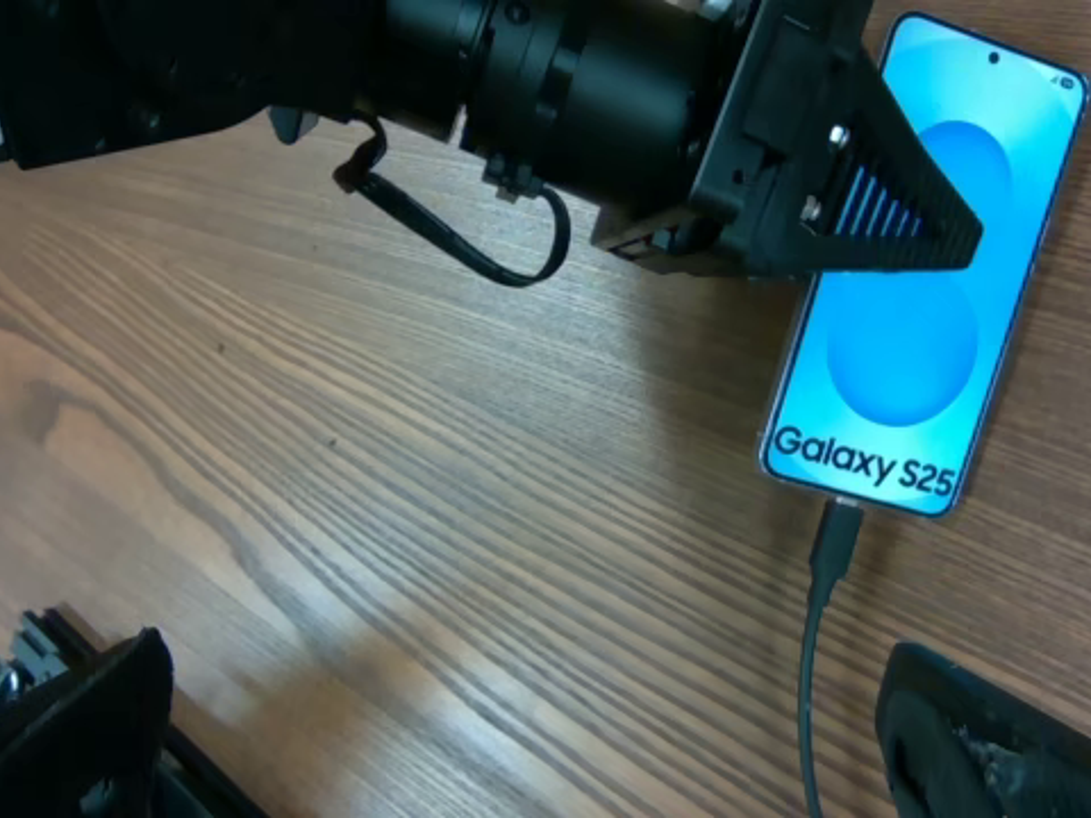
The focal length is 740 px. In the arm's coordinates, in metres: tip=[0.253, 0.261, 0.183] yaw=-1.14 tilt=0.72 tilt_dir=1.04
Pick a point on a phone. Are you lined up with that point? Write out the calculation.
Phone: pixel (903, 337)
Spot straight below the gripper: (768, 572)
Gap right in the picture ≈ 0.048 m
Gap up in the picture ≈ 0.077 m
Picture right, in the arm's axes = (cos(yaw), sin(yaw)) = (cos(-1.14), sin(-1.14)) = (0.418, -0.909)
Picture up, in the arm's axes = (-sin(yaw), cos(yaw)) = (0.909, 0.418)
Move = gap right × picture right + gap up × picture up = 0.048 × (0.418, -0.909) + 0.077 × (0.909, 0.418) = (0.090, -0.011) m
New position = tip + move = (0.253, 0.261) + (0.090, -0.011) = (0.343, 0.250) m
Distance to move = √(0.090² + (-0.011)²) = 0.091 m
Lined up (within 0.02 m)? 0.091 ≥ 0.02, so no
